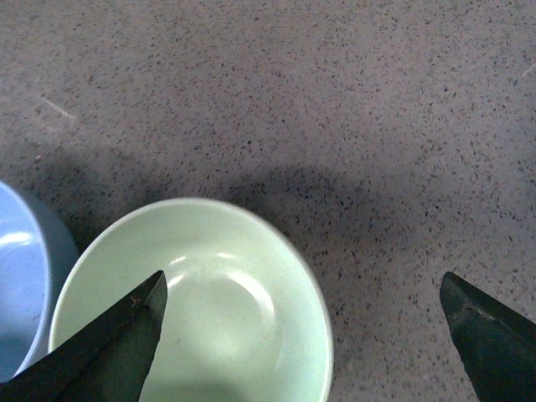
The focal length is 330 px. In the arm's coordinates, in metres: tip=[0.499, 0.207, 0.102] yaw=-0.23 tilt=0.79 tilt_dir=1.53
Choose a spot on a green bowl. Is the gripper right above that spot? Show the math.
Green bowl: at (246, 338)
Spot straight below the gripper: (302, 282)
Error right in the picture ~ -0.036 m
Error up in the picture ~ -0.030 m
Picture right, in the arm's axes = (cos(yaw), sin(yaw)) = (cos(-0.23), sin(-0.23)) = (0.974, -0.228)
Picture up, in the arm's axes = (-sin(yaw), cos(yaw)) = (0.228, 0.974)
Move = error right * picture right + error up * picture up = -0.036 * (0.974, -0.228) + (-0.030) * (0.228, 0.974) = (-0.042, -0.021) m
Target = tip + move = (0.499, 0.207) + (-0.042, -0.021) = (0.457, 0.186) m
Distance to move = sqrt((-0.042)**2 + (-0.021)**2) = 0.047 m
Lined up (within 0.02 m)? 0.047 >= 0.02, so no
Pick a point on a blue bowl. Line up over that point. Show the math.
Blue bowl: at (47, 242)
Spot straight below the gripper: (302, 282)
Error right in the picture ~ -0.121 m
Error up in the picture ~ 0.017 m
Picture right, in the arm's axes = (cos(yaw), sin(yaw)) = (cos(-0.23), sin(-0.23)) = (0.974, -0.228)
Picture up, in the arm's axes = (-sin(yaw), cos(yaw)) = (0.228, 0.974)
Move = error right * picture right + error up * picture up = -0.121 * (0.974, -0.228) + 0.017 * (0.228, 0.974) = (-0.114, 0.044) m
Target = tip + move = (0.499, 0.207) + (-0.114, 0.044) = (0.385, 0.251) m
Distance to move = sqrt((-0.114)**2 + 0.044**2) = 0.122 m
Lined up before the move (within 0.02 m)? 0.122 >= 0.02, so no
